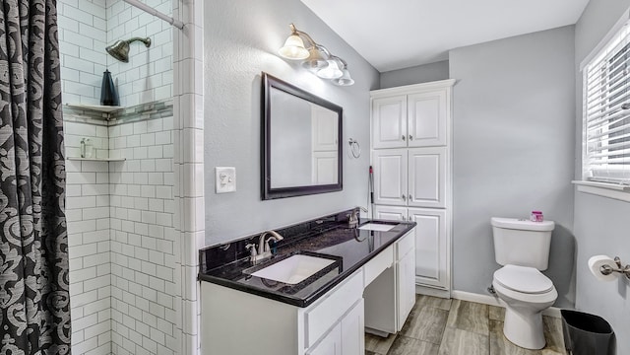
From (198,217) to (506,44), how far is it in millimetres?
2975

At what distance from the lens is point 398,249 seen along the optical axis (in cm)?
215

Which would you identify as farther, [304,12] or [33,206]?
[304,12]

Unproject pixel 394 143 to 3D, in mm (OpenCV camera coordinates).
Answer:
(834, -357, 3131)

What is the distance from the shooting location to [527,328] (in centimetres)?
212

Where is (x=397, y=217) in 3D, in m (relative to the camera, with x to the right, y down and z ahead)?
(0.86, 0.42, 3.12)

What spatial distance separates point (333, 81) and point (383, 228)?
1.28 meters

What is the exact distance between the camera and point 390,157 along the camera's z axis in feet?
10.4

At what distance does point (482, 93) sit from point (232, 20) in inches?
92.9

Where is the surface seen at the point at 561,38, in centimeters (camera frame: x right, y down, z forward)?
(206, -116, 249)

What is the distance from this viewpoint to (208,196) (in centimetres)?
139

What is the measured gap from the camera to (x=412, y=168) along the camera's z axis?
119 inches

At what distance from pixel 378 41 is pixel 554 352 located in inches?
109

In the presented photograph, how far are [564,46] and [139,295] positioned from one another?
11.9ft

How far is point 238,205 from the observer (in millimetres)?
1570

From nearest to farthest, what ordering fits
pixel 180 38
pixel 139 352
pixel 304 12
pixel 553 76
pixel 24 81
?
pixel 24 81 → pixel 180 38 → pixel 139 352 → pixel 304 12 → pixel 553 76

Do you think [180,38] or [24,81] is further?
[180,38]

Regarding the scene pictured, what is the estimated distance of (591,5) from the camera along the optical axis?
208 centimetres

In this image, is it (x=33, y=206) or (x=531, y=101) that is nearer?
(x=33, y=206)

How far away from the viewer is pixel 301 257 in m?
1.67

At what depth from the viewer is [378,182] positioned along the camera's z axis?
3217 millimetres

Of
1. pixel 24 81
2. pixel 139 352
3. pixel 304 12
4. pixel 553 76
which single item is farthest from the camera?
pixel 553 76

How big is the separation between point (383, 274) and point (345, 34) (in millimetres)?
1994
